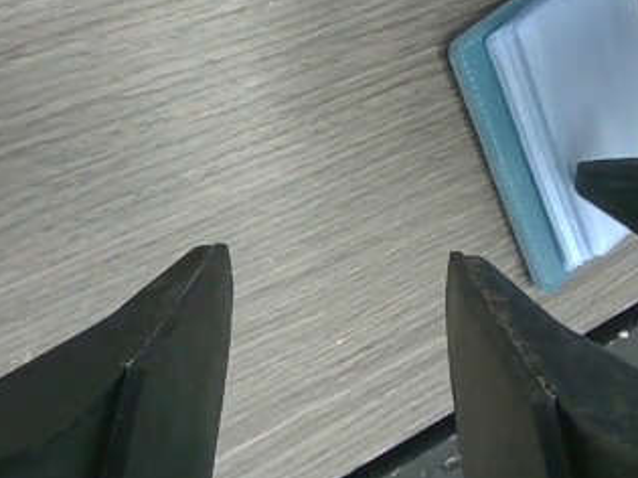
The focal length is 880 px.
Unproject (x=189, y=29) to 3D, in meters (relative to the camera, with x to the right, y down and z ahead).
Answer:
(-0.035, -0.057, 0.234)

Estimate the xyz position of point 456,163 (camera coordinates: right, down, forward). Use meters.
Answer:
(0.046, -0.026, 0.290)

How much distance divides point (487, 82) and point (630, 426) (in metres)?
0.22

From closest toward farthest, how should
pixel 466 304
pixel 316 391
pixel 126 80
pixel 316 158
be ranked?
pixel 466 304, pixel 126 80, pixel 316 158, pixel 316 391

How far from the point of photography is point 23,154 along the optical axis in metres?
0.22

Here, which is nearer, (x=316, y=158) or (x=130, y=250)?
(x=130, y=250)

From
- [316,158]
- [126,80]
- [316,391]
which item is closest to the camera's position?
[126,80]

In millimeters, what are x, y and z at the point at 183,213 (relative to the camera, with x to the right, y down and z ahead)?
(-38, -7, 246)

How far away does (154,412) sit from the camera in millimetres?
92

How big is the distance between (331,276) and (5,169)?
0.340 feet

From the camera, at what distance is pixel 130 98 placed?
0.757ft

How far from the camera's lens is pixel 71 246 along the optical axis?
23.3cm

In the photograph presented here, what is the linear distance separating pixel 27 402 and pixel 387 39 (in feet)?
0.67

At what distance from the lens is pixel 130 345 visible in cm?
10.0

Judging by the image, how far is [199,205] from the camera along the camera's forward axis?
24.8 cm

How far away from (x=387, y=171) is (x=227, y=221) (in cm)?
5.6

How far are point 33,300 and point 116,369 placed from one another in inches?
5.87

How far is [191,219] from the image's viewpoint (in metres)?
0.25

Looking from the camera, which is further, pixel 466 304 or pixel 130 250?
pixel 130 250

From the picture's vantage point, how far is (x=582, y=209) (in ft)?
1.01

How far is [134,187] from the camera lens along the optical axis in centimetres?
23.7

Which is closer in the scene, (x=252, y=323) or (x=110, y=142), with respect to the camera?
(x=110, y=142)
